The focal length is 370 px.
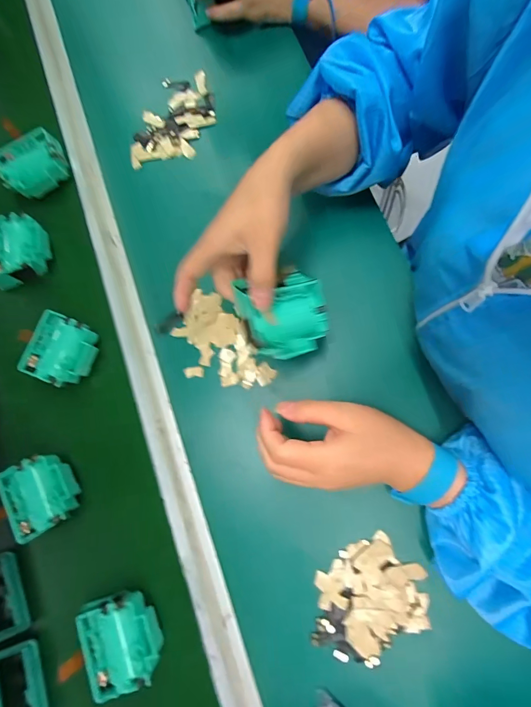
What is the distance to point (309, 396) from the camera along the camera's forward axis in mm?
547

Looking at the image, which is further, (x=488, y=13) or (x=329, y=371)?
(x=329, y=371)

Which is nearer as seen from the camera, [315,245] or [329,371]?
[315,245]

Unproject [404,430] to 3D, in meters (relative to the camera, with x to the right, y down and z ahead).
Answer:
(0.117, 0.065, 0.313)

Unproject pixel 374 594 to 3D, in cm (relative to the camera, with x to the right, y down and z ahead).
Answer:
(10.1, 22.5, 34.5)

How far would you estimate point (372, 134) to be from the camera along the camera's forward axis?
33.5 cm

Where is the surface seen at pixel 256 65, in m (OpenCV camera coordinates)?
(-0.012, -0.375, 0.486)

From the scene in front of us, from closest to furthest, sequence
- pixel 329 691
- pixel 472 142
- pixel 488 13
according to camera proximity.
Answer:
pixel 488 13 → pixel 472 142 → pixel 329 691

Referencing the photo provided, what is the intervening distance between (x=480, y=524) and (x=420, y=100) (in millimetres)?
352

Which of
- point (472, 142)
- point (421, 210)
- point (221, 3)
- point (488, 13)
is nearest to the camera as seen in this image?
point (488, 13)

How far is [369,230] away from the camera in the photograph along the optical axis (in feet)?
1.605

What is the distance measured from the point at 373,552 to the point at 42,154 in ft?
1.912

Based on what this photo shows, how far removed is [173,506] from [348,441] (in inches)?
8.36

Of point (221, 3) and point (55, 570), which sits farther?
point (221, 3)

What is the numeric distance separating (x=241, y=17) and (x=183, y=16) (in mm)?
104

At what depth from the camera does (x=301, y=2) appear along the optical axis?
0.463 m

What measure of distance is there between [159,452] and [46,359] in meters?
0.160

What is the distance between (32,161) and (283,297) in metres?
0.374

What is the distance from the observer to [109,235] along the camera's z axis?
0.455 m

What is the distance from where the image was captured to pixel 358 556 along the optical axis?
0.356m

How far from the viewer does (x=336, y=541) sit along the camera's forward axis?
372 mm

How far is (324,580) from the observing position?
356 mm

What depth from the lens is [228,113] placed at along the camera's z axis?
1.573 feet
